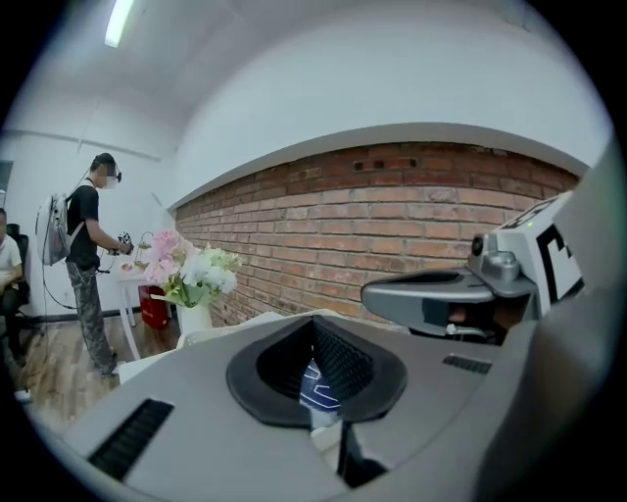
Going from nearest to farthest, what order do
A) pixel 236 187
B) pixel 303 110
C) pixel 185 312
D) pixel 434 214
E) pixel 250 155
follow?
pixel 185 312 → pixel 434 214 → pixel 303 110 → pixel 250 155 → pixel 236 187

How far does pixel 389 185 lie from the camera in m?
0.450

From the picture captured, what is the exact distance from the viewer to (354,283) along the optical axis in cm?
50.4

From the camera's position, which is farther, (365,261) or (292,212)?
(292,212)

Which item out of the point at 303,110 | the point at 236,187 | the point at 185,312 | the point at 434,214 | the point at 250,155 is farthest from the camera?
the point at 236,187

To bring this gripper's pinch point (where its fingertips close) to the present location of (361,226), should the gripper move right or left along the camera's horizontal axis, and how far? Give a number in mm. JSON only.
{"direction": "right", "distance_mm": 167}

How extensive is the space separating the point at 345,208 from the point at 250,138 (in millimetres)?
569

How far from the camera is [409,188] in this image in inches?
16.52

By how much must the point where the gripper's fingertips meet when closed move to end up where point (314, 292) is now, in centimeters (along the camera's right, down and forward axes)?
(0.4, 12.9, 46.7)

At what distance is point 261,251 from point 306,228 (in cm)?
28.1

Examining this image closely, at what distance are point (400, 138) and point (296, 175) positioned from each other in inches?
17.38

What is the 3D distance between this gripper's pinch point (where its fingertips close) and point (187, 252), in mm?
296

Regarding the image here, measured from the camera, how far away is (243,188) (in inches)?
31.97

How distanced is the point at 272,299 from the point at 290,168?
63.8cm

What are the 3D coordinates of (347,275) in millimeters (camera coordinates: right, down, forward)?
(127, 99, 517)

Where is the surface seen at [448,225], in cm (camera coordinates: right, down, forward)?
(42.6, -7.0, 36.2)

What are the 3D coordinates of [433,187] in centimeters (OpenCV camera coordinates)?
(39.5, -19.4, 38.0)

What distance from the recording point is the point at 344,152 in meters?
0.523

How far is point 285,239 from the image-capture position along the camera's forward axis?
652 millimetres

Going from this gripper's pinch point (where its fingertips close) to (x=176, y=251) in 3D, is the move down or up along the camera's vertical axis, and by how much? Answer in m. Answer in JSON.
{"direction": "up", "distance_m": 0.045}

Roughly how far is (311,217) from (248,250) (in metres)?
0.416

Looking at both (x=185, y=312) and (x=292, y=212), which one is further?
(x=292, y=212)

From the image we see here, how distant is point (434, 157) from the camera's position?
0.370 meters

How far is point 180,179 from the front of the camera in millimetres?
1148

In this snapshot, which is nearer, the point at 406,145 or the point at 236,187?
the point at 406,145

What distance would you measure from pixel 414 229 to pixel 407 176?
0.600 ft

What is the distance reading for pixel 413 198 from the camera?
0.413 m
